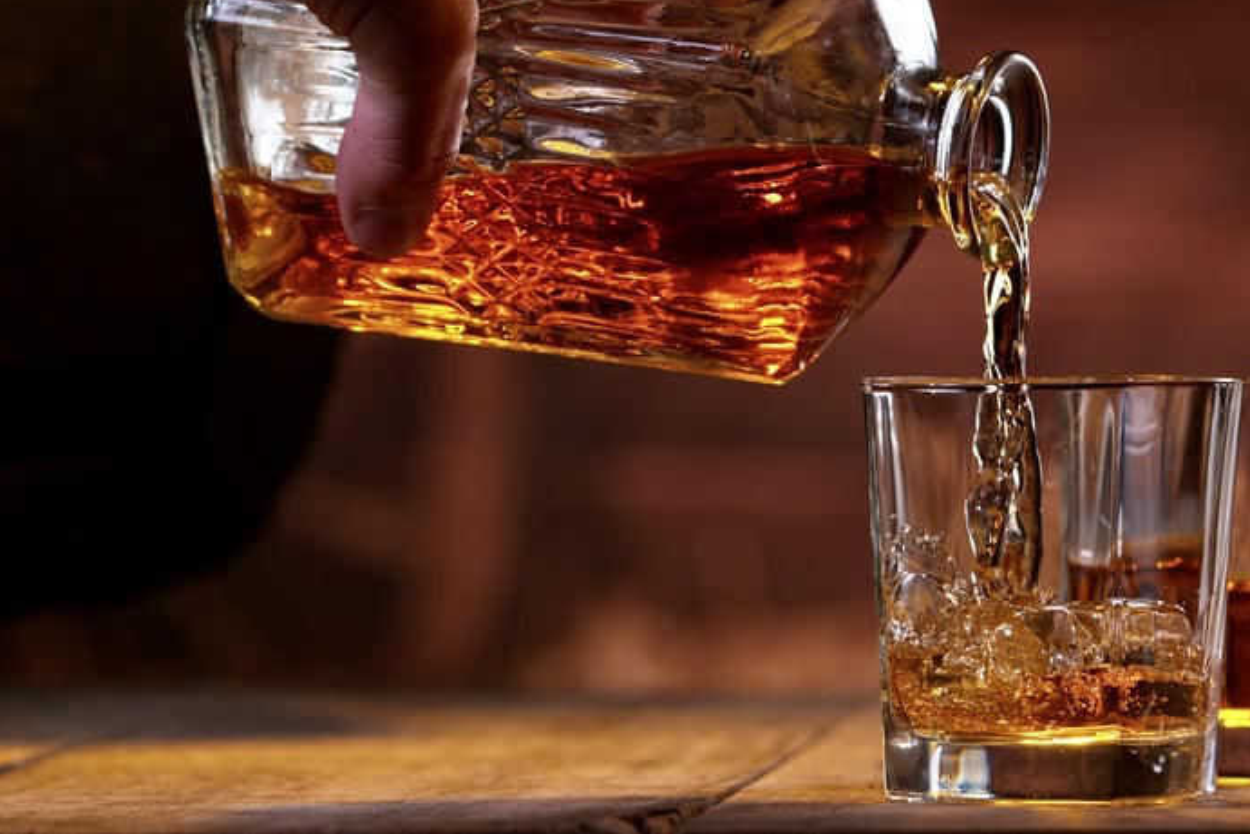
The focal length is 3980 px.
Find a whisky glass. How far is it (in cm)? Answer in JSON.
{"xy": [1070, 605], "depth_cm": 88.3}
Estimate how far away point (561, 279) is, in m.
0.975
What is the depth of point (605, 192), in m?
0.958
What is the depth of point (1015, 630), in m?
0.882
